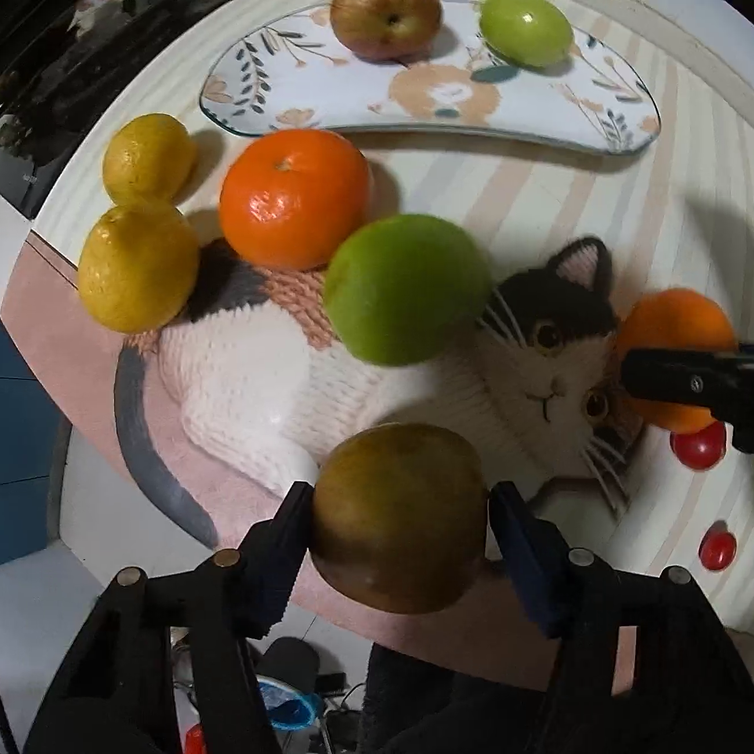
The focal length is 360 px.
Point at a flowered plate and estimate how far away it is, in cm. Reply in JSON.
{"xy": [474, 95], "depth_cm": 14.5}
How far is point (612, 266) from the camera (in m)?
0.149
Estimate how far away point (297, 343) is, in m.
0.151
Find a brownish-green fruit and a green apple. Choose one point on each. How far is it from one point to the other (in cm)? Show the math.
Brownish-green fruit: at (399, 493), depth ≈ 9.5 cm
Green apple: at (406, 281), depth ≈ 10.4 cm
Offset in the image plane ≈ 6.1 cm
Depth offset = 10.4 - 9.5 = 0.9 cm
Total distance = √(offset in the image plane² + depth offset²) = √(6.1² + 0.9²) = 6.2 cm
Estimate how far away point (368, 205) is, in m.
0.125
